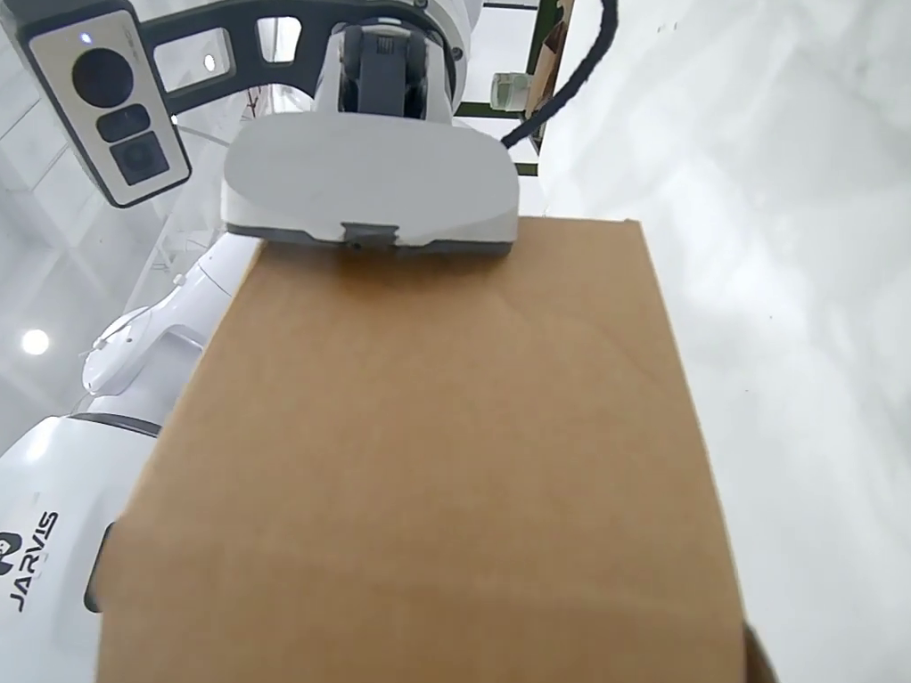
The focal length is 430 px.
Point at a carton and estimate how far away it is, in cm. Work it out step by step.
Pixel: (422, 523)
Opposite edges: (112, 528), (725, 528)
Apparent size = 725 - 112 = 613 px
Real size: about 8.0 cm
Depth = focal length * real size / apparent size = 430 * 8.0 / 613 = 5.6 cm
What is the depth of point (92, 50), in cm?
12.0
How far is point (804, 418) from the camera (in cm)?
20.6
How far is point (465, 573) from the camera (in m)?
0.051
